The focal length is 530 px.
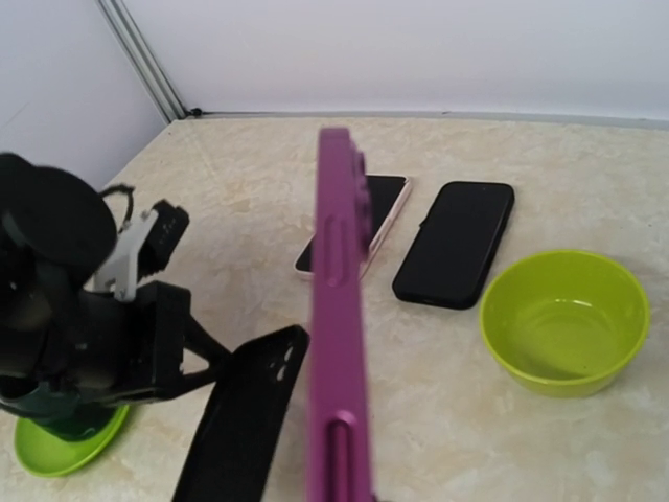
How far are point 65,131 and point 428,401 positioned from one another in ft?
2.455

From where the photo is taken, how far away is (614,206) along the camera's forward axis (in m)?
0.449

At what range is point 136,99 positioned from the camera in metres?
0.934

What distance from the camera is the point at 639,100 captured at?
521 millimetres

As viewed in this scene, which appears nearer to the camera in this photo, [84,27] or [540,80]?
[540,80]

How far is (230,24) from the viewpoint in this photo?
2.492ft

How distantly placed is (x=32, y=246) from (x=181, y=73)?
31.05 inches

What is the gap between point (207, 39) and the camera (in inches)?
31.82

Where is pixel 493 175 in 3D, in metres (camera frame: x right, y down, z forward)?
(0.170, -0.079, 0.535)

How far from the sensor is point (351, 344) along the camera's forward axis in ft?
0.235

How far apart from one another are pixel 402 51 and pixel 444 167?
0.585 ft

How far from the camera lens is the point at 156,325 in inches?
11.78

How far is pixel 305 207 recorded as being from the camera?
60.6 cm

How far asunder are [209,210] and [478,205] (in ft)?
1.137

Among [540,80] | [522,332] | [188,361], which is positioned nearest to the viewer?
[522,332]

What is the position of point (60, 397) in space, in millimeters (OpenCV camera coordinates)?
(-232, 126, 422)

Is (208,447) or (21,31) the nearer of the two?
(208,447)

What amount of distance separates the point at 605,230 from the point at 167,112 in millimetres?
818

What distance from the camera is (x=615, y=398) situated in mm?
331

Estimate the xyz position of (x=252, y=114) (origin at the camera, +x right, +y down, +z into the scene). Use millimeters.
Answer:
(-129, -229, 872)

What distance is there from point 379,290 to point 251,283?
0.142m

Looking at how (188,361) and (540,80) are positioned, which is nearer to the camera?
(188,361)

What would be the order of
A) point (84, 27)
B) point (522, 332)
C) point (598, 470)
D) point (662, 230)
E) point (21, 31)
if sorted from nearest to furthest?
point (598, 470)
point (522, 332)
point (662, 230)
point (21, 31)
point (84, 27)
